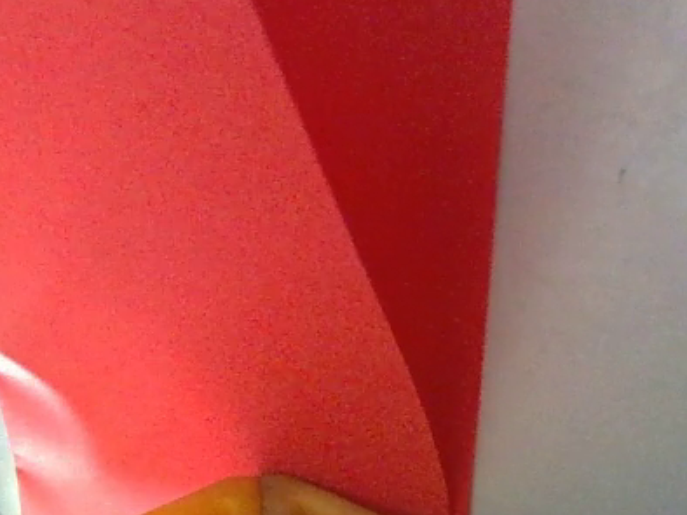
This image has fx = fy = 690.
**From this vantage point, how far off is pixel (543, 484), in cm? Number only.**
7.1

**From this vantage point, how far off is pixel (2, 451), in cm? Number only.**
14.5

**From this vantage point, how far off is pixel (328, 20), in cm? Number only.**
6.6

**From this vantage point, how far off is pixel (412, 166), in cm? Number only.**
6.7

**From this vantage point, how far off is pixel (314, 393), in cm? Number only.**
8.0

